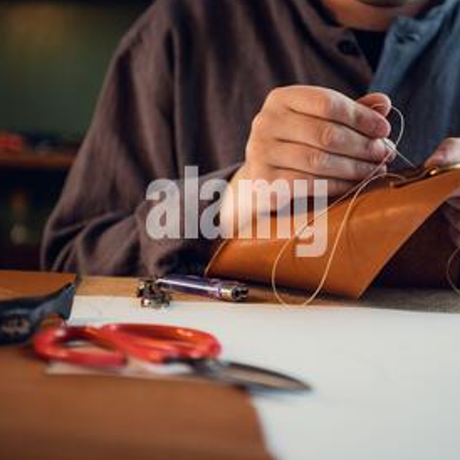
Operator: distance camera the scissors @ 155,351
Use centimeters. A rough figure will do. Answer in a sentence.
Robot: From the lens, the scissors @ 155,351 is about 91 centimeters away.
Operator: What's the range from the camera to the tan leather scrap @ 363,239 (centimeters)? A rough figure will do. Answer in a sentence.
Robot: The range from the camera to the tan leather scrap @ 363,239 is 110 centimeters.
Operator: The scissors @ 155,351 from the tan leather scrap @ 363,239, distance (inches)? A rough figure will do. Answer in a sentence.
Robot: The vector from the scissors @ 155,351 to the tan leather scrap @ 363,239 has a length of 10 inches.
